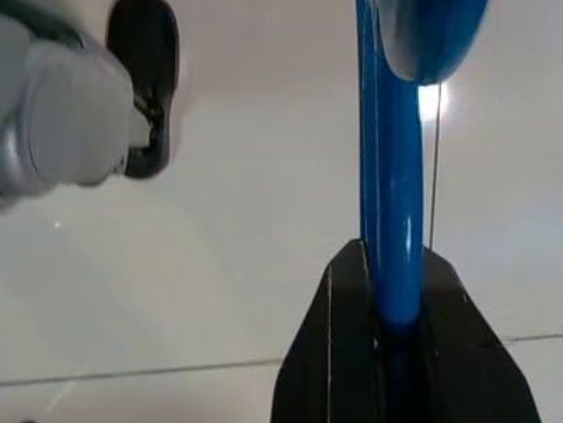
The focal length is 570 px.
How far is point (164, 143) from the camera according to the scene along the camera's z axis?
598 millimetres

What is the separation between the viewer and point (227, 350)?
699 millimetres

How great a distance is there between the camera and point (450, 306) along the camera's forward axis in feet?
0.247

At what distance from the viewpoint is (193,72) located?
59.6cm

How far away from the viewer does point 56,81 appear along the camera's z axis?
275mm

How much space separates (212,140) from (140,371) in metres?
0.306

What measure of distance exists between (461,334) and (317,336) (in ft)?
0.061

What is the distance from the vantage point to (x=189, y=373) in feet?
2.381

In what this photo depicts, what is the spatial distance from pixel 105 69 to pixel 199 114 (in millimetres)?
269

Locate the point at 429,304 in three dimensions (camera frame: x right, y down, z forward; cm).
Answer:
(2.0, 1.3, 7.5)

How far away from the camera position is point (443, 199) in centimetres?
65.1

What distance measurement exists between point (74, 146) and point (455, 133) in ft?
1.453

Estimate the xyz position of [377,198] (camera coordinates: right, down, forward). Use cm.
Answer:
(1.3, -0.2, 7.5)

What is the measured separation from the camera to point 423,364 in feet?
0.233

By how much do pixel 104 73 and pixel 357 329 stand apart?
0.298 meters

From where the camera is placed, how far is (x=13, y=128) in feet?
0.816

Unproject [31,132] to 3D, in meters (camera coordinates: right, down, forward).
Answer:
(-0.111, -0.036, 0.262)
